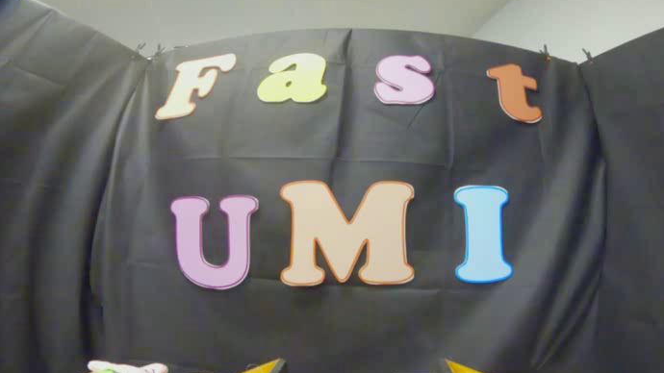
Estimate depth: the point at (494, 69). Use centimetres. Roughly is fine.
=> 101 cm
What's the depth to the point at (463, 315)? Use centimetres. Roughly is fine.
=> 78 cm
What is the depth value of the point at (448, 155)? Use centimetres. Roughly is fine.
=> 92 cm
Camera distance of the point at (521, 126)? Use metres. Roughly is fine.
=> 0.93 m
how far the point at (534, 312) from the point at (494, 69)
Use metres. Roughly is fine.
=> 0.99 m
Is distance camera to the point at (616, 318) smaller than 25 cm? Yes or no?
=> no
